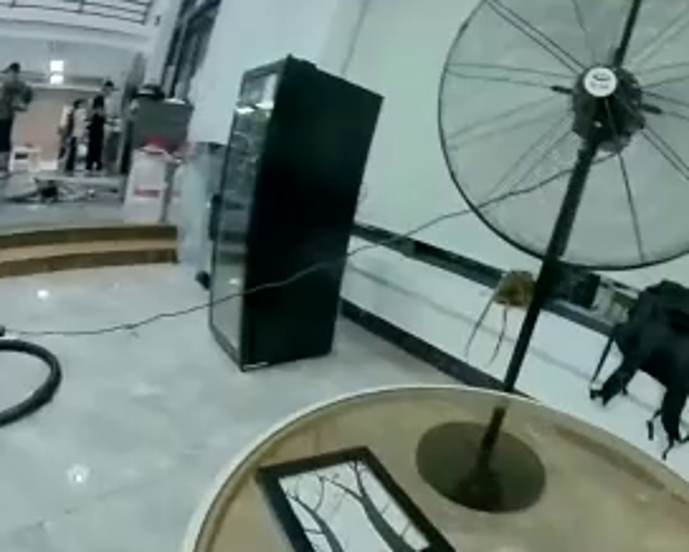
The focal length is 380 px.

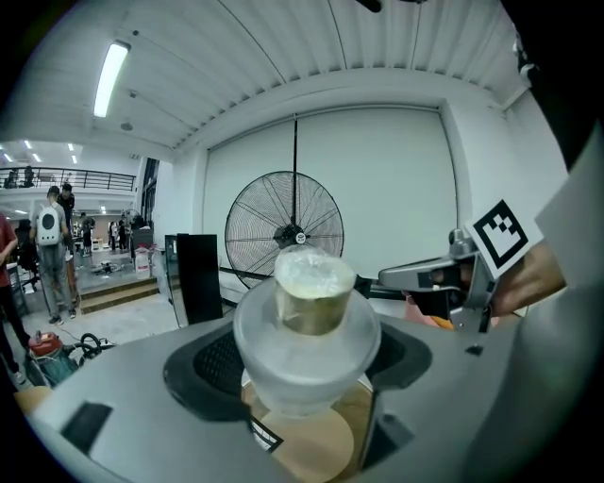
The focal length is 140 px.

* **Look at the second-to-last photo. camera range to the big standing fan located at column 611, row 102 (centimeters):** 68
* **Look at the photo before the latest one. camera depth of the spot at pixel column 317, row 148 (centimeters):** 140
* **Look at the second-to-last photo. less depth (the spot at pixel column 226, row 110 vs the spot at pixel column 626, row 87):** spot at pixel column 626, row 87
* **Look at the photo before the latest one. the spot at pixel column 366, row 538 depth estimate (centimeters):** 26
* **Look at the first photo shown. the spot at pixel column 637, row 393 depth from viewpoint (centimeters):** 99
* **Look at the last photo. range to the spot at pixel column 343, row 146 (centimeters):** 136
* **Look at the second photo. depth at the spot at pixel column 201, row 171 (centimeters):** 208
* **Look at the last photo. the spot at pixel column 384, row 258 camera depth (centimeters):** 131
